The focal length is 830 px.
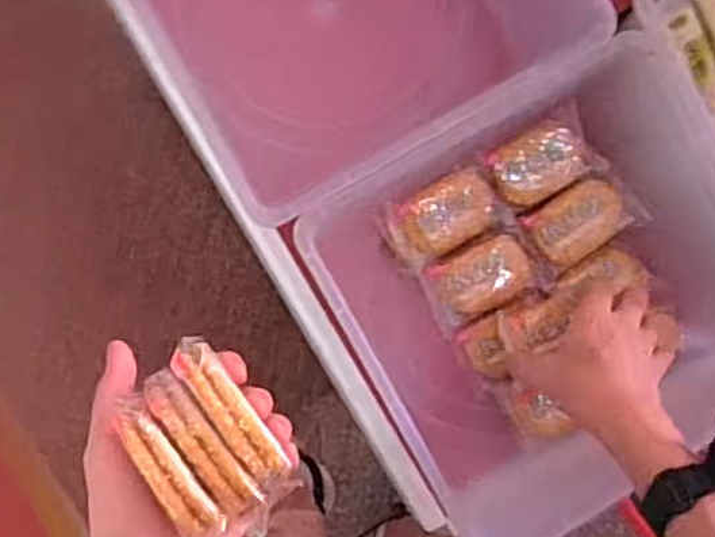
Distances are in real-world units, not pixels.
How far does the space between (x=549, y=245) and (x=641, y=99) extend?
0.440 ft

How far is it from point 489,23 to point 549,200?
0.15 meters

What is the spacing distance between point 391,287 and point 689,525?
33.6 cm

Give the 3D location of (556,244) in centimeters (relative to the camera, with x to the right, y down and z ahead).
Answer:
(16.7, -1.9, 71.5)

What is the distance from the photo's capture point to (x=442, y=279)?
2.322 ft

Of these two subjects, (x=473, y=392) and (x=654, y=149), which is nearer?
(x=654, y=149)

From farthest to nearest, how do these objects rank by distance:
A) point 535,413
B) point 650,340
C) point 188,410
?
point 535,413, point 650,340, point 188,410

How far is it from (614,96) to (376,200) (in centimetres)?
20.3

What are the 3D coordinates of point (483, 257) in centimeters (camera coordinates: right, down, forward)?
(10.5, -0.7, 70.8)

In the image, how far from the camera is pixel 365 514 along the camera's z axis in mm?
1409

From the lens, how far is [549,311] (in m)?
0.69

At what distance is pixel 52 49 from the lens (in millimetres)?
1344

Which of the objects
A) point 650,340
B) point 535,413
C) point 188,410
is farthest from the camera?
point 535,413

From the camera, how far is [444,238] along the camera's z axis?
702mm

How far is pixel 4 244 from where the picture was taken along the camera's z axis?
54.54 inches

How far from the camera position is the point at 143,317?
4.701 feet

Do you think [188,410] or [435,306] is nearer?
[188,410]

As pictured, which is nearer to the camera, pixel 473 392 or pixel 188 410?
pixel 188 410

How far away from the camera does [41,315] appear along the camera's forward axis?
55.59 inches

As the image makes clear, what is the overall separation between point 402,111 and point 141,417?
1.443ft

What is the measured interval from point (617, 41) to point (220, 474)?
0.42 metres

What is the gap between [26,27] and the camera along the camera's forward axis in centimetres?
133.2

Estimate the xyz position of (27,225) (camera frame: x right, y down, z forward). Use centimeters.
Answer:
(-56.1, -7.1, 138.8)
